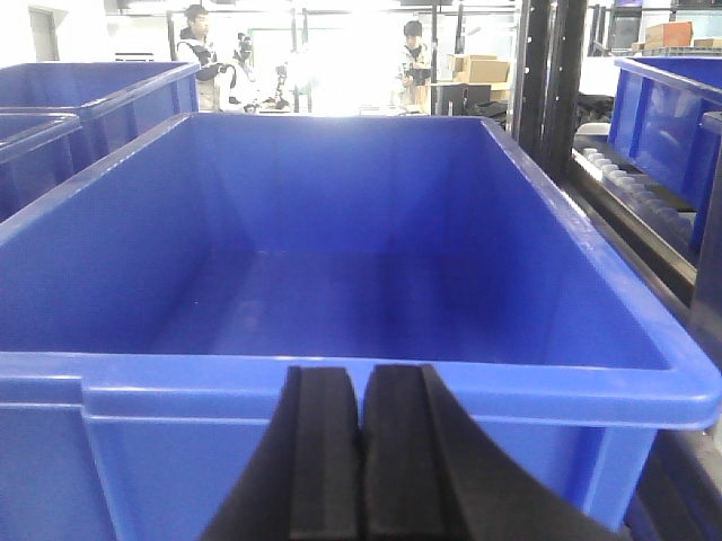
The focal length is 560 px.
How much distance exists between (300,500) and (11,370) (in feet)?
0.619

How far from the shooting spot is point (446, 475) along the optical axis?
0.252ft

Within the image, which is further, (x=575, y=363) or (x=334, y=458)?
(x=575, y=363)

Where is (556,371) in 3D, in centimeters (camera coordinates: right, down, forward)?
(7.2, 4.4, 20.8)

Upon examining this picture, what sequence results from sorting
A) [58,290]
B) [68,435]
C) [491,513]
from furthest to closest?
[58,290], [68,435], [491,513]

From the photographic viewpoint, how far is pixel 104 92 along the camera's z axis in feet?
3.496

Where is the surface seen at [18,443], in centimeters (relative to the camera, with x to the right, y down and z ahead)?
(-14.0, 7.8, 23.0)

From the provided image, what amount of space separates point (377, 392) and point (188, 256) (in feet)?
1.729

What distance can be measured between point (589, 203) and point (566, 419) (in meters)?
0.728

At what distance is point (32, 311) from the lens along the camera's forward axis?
33.1cm

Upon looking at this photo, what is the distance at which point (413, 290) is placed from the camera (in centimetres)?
58.7

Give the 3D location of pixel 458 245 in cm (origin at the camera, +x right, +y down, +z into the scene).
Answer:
(11.3, -0.9, 65.3)

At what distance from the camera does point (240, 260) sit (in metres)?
0.643

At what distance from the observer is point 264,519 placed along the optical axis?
71mm

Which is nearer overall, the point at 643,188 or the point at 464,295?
the point at 464,295

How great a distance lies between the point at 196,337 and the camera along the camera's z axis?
503 millimetres

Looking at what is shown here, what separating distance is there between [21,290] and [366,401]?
299mm

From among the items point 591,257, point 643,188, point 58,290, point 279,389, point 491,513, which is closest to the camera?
point 491,513

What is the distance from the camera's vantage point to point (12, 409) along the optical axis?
0.221m

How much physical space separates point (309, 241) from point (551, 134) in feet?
1.618

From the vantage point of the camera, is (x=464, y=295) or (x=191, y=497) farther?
(x=464, y=295)

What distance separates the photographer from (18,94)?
1.016 meters

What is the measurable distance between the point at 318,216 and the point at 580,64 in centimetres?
54.5
